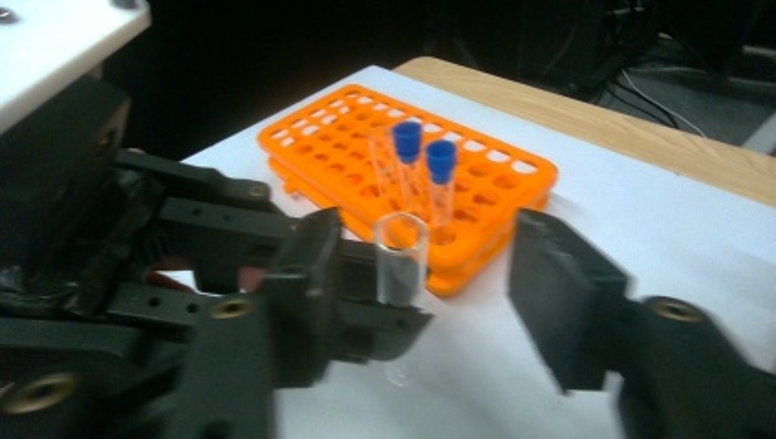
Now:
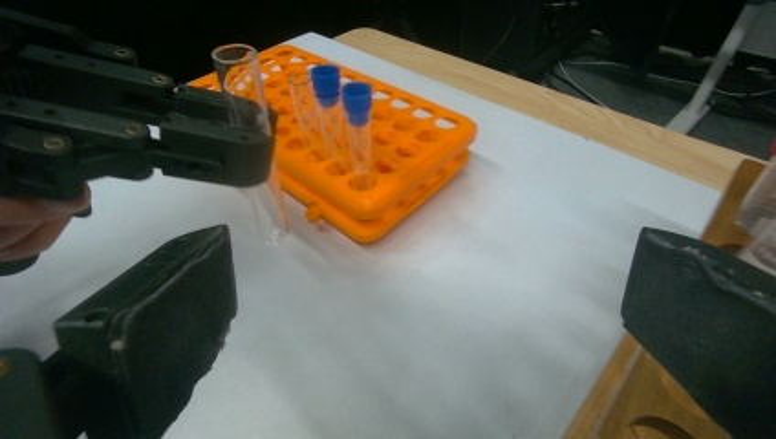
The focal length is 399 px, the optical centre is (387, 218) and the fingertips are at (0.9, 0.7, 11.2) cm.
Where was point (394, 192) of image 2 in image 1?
[475, 246]
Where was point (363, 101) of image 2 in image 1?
[447, 161]
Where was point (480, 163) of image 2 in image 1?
[559, 204]
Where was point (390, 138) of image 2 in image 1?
[467, 184]
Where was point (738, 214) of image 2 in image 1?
out of view
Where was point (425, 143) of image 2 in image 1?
[504, 190]
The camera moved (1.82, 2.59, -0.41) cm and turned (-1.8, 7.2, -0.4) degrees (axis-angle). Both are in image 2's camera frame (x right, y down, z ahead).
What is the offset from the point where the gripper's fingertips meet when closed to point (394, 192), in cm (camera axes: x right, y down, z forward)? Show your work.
Match in image 1: (475, 246)
Lens distortion: small
Corrected for the turn = (475, 246) rotated by (1.8, -7.2, 0.4) degrees = (423, 233)
Disparity in y = 233 − 192 = 41 px
Pixels from centre = 233 − 218 = 15 px
Depth = (focal length × move down − pixels from centre × move ahead) / disparity = (399 × 2.59 − 15 × (-0.41)) / 41 = (1033.41 − (-6.15)) / 41 = 1039.56 / 41 = 25.4 cm
Right of the camera = (x − centre x) × depth / focal length = (394 − 387) × 25.4 / 399 = 0.4 cm
Down from the camera = (y − centre y) × depth / focal length = (192 − 218) × 25.4 / 399 = -1.7 cm
Offset = (right, down, depth) − fingertips = (0.4, -1.7, 25.4) − (0.9, 0.7, 11.2) = (-0.5, -2.4, 14.2) cm
Between the fingers? no
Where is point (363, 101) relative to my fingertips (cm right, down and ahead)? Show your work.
Match in image 1: (447, 161)
Lens distortion: small
Corrected for the turn = (447, 161) rotated by (1.8, -7.2, 0.4) degrees = (397, 149)
Disparity in y = 149 − 101 = 48 px
Pixels from centre = 149 − 218 = -69 px
Depth = (focal length × move down − pixels from centre × move ahead) / disparity = (399 × 2.59 − (-69) × (-0.41)) / 48 = (1033.41 − 28.29) / 48 = 1005.12 / 48 = 20.9 cm
Right of the camera = (x − centre x) × depth / focal length = (363 − 387) × 20.9 / 399 = -1.3 cm
Down from the camera = (y − centre y) × depth / focal length = (101 − 218) × 20.9 / 399 = -6.1 cm
Offset = (right, down, depth) − fingertips = (-1.3, -6.1, 20.9) − (0.9, 0.7, 11.2) = (-2.2, -6.8, 9.7) cm
Between the fingers? no
